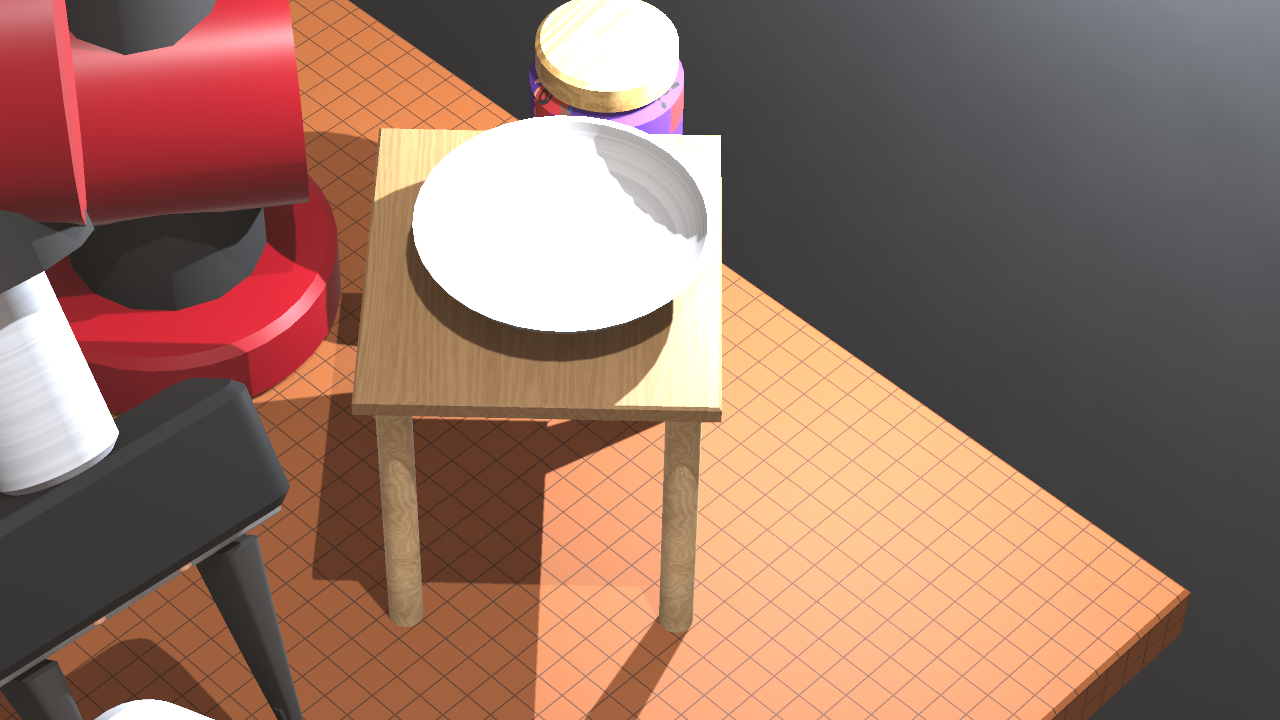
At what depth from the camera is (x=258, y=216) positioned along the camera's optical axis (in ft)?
4.263

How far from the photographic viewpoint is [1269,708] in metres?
1.501

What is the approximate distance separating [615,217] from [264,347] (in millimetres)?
184

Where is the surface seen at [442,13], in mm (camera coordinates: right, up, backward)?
(-105, 184, -1701)

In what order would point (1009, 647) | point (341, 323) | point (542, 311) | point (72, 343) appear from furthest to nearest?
point (341, 323), point (1009, 647), point (542, 311), point (72, 343)

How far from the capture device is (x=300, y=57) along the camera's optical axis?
1.446 meters

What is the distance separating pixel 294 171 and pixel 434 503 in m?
0.145

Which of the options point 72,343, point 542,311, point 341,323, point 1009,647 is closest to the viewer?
point 72,343

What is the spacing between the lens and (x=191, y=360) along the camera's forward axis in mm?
1277

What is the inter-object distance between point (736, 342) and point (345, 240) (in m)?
0.175

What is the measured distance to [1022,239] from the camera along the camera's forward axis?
1444 millimetres

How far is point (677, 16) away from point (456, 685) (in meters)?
0.449

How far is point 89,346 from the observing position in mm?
1279

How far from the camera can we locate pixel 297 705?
1056 mm

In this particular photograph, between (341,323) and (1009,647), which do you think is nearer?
(1009,647)

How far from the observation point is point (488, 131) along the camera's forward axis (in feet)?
3.888

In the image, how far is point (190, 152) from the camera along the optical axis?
1.216 metres

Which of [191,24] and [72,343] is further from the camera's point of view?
[191,24]

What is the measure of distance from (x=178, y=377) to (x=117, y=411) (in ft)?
0.115

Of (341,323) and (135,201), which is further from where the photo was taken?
(341,323)

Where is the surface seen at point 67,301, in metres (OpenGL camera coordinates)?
(-0.231, 0.024, -1.295)

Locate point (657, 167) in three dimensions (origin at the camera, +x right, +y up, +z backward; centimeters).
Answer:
(0.6, 7.1, -118.2)
